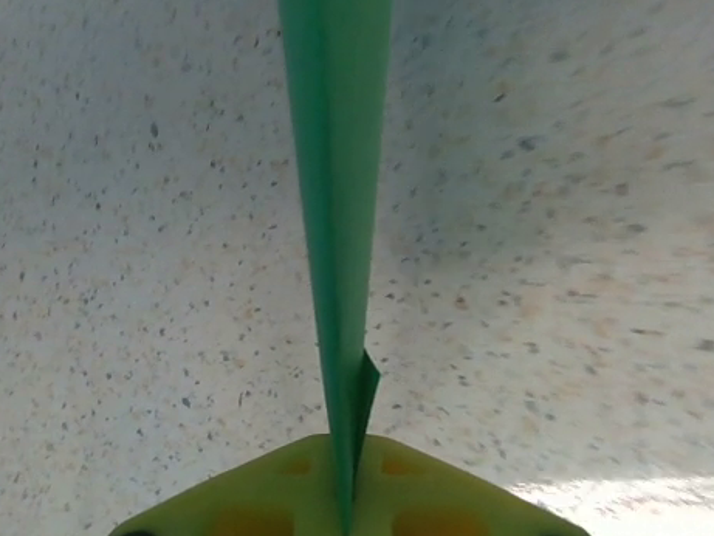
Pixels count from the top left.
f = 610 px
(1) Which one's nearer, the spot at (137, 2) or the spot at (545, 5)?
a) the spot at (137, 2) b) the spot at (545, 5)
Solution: b) the spot at (545, 5)
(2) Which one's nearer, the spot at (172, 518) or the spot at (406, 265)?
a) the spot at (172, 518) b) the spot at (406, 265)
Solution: a) the spot at (172, 518)
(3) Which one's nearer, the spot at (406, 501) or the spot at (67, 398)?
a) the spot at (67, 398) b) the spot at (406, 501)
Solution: b) the spot at (406, 501)
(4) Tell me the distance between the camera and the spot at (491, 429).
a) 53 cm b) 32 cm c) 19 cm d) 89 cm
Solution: c) 19 cm
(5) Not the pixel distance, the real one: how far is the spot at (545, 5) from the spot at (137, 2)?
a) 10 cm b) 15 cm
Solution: b) 15 cm
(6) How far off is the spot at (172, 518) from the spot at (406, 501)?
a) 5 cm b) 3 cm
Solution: b) 3 cm
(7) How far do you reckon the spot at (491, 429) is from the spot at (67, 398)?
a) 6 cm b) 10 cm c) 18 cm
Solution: c) 18 cm
